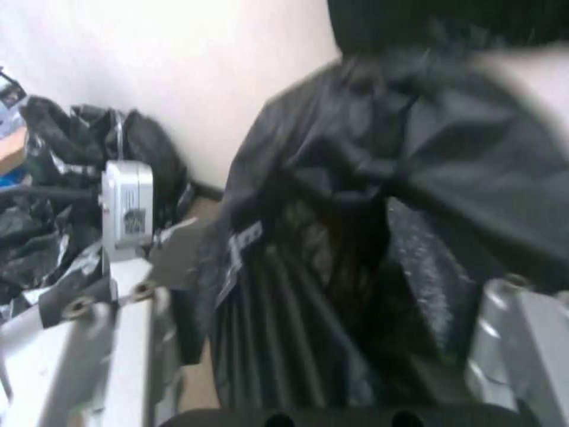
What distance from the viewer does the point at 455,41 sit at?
14.46 inches

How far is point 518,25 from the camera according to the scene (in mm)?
332

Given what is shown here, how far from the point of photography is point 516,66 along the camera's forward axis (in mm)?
362

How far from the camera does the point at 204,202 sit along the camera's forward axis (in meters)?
0.770
